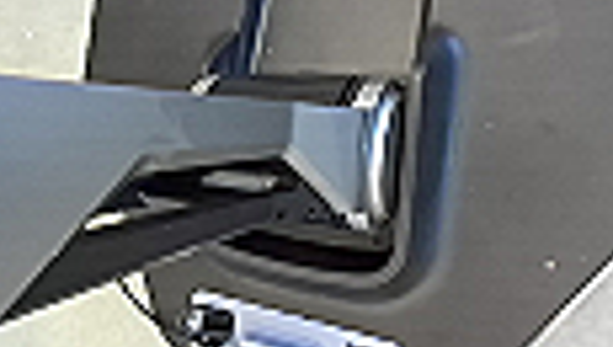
Q1. Estimate the distance between the camera and the spot at (162,253). Give it in inches. A rough figure will do. Say it as you would aloud.
A1. eight inches

Q2. Estimate the distance between the camera and the spot at (562,66). Give it in inches. A rough figure will do. Say it as you would aloud.
A2. fourteen inches

Q3. Estimate the distance between the camera and the spot at (301,120). Give it in inches. A rough figure will do. Say it as you would aloud.
A3. eleven inches

Q4. Estimate the distance between the camera and the spot at (258,274). Give it in inches. A rough figure will do. Say it as you would aloud.
A4. nineteen inches

Q5. Estimate the distance between the camera and the spot at (365,178). Give it in inches. A rough figure will do. Say it as you would aloud.
A5. thirteen inches

Q6. Estimate the distance between the camera and the spot at (535,253). Give it in inches. A rough figure will do. Say it as you would aloud.
A6. fourteen inches

